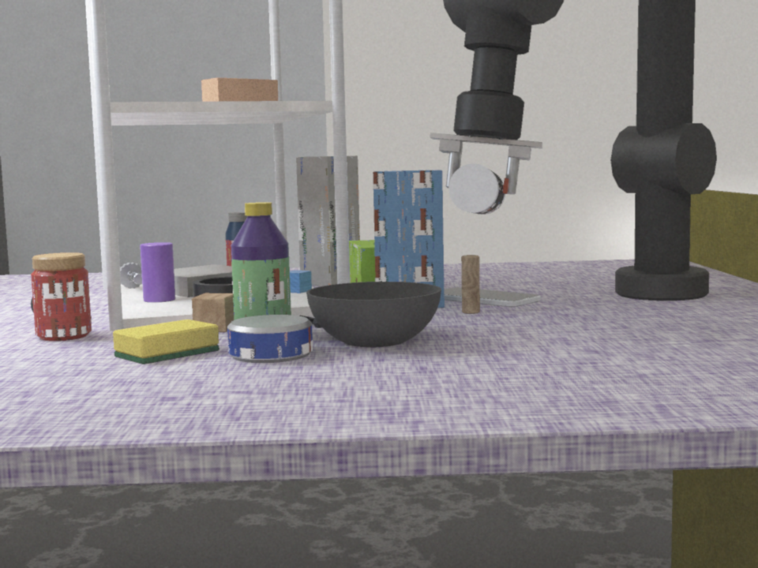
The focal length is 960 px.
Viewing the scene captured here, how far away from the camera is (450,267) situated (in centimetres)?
170.8

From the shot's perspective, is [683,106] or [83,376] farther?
[683,106]

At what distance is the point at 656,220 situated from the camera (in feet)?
4.194

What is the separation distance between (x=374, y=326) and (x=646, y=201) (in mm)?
504

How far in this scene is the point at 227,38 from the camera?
590.5 centimetres

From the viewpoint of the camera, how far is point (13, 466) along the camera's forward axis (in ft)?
2.221

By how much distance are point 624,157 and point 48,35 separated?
4.224 meters

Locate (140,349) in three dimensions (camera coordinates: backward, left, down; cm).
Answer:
(-94.3, 23.3, 6.5)

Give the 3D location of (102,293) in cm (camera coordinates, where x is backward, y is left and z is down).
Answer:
(-146.5, 42.1, 1.5)

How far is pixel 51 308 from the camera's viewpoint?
3.512 ft

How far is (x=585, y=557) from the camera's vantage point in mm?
1919

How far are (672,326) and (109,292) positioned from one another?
651 millimetres

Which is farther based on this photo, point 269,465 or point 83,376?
point 83,376

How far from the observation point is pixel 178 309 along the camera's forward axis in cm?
121.1

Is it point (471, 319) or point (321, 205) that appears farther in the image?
point (321, 205)

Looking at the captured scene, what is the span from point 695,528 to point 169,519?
44.82 inches

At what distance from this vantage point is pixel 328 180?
1.457m
